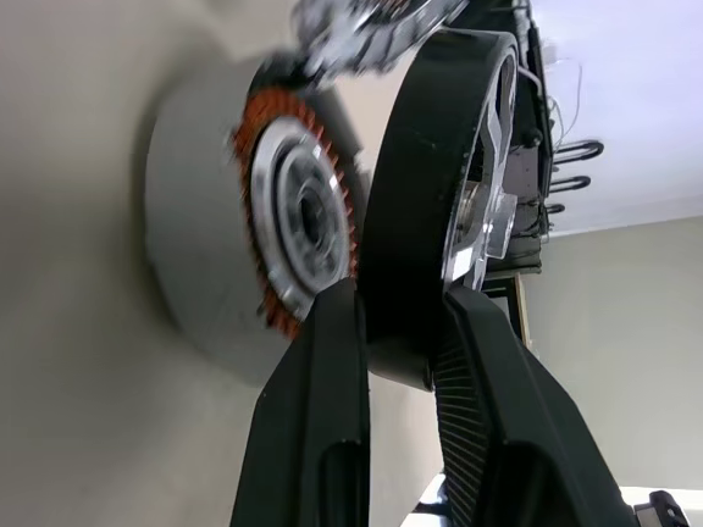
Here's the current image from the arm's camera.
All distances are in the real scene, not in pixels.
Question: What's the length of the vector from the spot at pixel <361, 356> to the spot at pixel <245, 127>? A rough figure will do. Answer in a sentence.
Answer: I'd say 0.07 m.

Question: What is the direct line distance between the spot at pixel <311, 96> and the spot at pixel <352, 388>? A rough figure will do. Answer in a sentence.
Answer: That's roughly 0.11 m.

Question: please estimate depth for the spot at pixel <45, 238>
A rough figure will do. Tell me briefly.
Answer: Roughly 0.09 m from the viewpoint.

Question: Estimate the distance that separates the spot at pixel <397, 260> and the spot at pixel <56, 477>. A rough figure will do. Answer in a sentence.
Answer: The distance is about 0.07 m.

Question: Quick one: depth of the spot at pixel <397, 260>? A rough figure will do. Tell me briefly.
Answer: 0.08 m from the camera.

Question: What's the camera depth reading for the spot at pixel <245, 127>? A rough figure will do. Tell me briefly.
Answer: 0.11 m, roughly.

